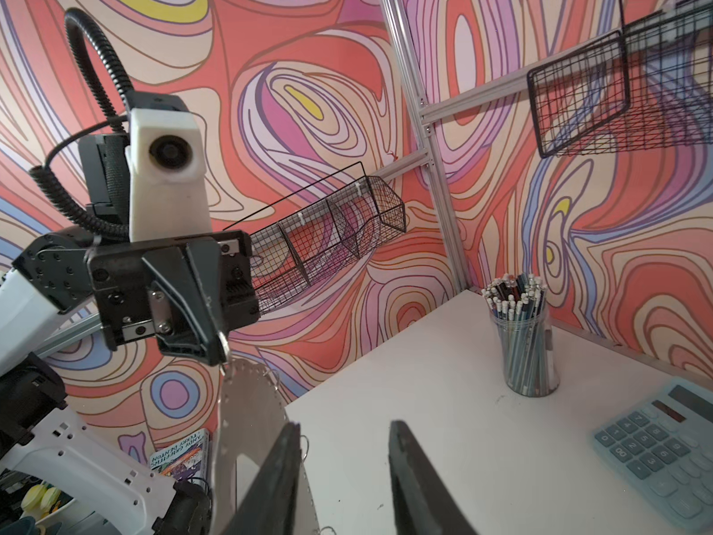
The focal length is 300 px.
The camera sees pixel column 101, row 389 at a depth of 63 centimetres.
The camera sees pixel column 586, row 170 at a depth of 51 centimetres.
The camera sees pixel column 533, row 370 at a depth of 51 centimetres.
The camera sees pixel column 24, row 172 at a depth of 51 centimetres.
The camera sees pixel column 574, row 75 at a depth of 46 centimetres.
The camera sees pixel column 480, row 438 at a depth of 50 centimetres.
